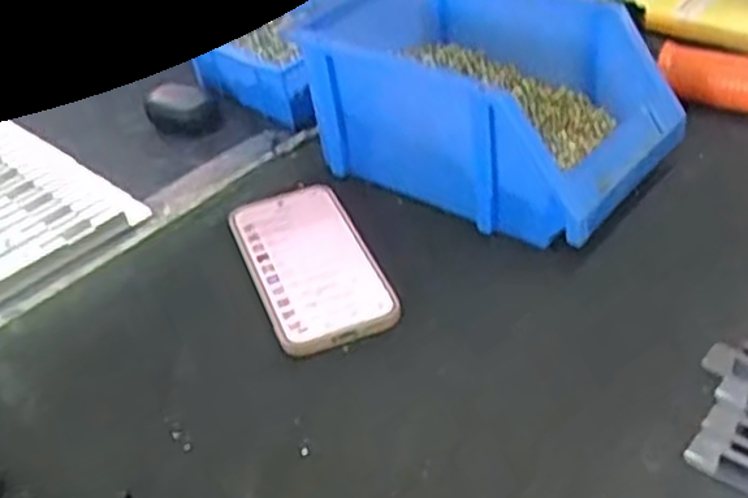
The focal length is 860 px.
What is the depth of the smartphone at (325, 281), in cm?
59.1
